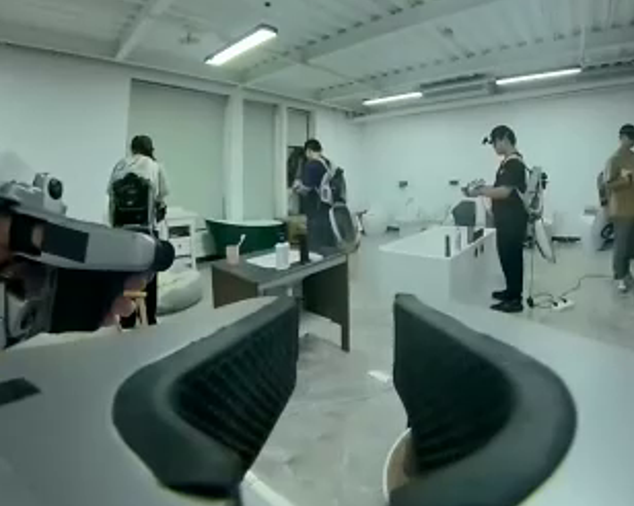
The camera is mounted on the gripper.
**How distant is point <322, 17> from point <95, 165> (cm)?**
Around 330.4cm.

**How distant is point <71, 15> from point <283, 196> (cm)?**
Around 422.3cm.

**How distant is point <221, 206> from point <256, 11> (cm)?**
Around 315.5cm.

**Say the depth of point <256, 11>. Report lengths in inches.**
It's 96.4in away.

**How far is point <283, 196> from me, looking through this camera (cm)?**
I'd estimate 564.3cm.

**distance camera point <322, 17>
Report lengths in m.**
2.571m or so.

